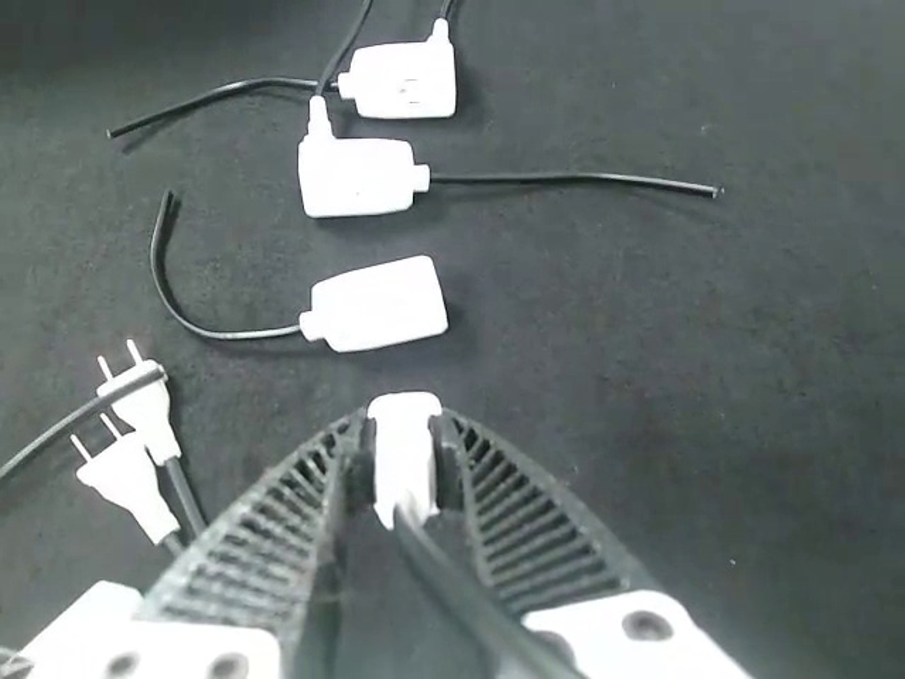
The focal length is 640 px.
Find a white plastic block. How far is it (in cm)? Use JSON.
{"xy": [403, 468], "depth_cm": 12.4}
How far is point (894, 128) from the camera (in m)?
0.282
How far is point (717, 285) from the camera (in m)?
0.255
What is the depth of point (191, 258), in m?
0.280
